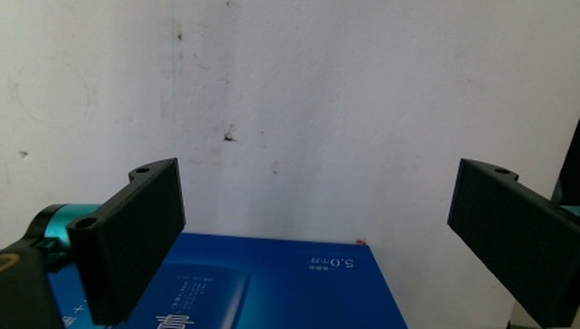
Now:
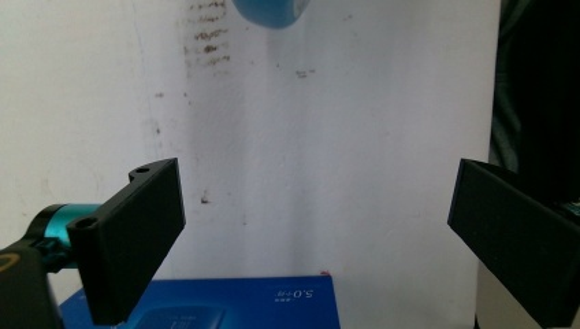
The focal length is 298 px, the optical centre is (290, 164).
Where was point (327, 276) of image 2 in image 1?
[364, 245]
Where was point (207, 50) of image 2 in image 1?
out of view
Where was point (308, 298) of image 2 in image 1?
[348, 268]
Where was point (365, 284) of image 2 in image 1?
[405, 259]
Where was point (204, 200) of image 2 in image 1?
[228, 137]
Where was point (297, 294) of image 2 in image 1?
[335, 262]
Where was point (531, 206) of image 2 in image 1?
on the gripper
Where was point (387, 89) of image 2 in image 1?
[482, 23]
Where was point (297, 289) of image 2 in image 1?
[334, 257]
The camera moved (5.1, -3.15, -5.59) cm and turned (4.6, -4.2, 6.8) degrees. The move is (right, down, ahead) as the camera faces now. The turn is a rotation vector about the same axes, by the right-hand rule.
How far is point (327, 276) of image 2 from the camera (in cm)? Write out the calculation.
In image 1: (364, 245)
Lens distortion: small
Without the rotation = (364, 245) rotated by (-4.6, 4.2, -6.8) degrees = (401, 262)
Disparity in x = 401 - 327 = 74 px
Pixels from centre = 401 - 290 = 111 px
Depth = (focal length * move right - pixels from centre * move ahead) / disparity = (298 * 5.1 - 111 * (-5.59)) / 74 = (1519.8 - (-620.49)) / 74 = 2140.29 / 74 = 28.9 cm
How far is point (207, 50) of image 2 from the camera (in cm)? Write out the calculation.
In image 1: out of view, so can't triangulate
Depth by eye ≈ 25.4 cm
